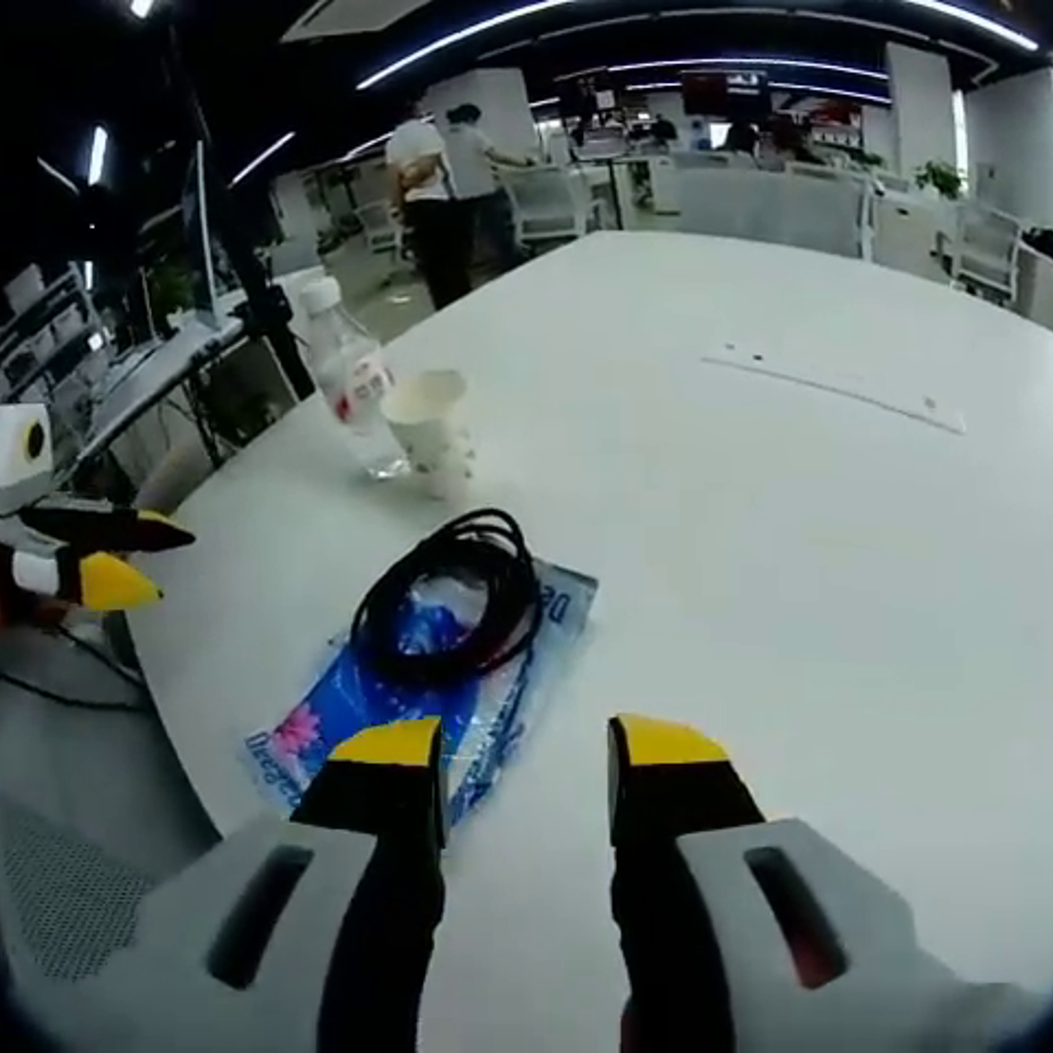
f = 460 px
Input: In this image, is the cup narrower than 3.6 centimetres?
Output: No.
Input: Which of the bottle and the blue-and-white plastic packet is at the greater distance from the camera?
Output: Looks like the bottle.
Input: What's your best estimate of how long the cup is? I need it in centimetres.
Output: That's around 9.4 centimetres.
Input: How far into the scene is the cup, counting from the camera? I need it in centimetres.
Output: Roughly 32.9 centimetres.
